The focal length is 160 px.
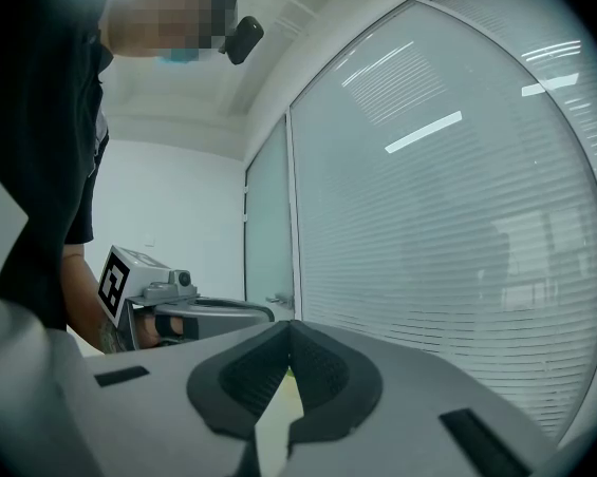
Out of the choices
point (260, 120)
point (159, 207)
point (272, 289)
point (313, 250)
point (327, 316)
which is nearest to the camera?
point (327, 316)

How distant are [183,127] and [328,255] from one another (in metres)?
2.34

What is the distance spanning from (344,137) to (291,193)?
0.40m

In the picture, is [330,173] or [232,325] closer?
[232,325]

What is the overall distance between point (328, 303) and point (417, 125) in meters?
0.71

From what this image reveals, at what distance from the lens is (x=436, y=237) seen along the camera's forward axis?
0.35 metres

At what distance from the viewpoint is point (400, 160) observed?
0.43 metres

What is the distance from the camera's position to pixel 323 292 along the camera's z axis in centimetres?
65.4

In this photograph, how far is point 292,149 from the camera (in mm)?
907

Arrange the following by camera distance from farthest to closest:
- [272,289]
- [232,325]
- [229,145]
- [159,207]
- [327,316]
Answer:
1. [229,145]
2. [159,207]
3. [272,289]
4. [327,316]
5. [232,325]

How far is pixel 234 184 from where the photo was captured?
1.59 meters

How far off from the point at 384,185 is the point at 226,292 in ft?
4.76

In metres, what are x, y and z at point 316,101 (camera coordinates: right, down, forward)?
(0.113, -0.788, 0.758)

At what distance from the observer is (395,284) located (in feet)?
1.41

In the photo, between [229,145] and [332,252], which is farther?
[229,145]

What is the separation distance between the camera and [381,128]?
1.550ft

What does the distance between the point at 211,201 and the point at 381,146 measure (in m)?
1.50

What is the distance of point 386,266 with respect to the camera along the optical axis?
46.0 centimetres

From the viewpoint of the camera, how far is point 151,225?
3.608ft

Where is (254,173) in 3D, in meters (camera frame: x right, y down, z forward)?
(-0.423, -0.629, 1.441)

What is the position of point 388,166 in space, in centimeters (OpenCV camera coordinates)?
(29.5, -23.6, 46.4)

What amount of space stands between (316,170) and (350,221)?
0.33 metres

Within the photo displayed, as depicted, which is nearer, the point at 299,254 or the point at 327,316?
the point at 327,316
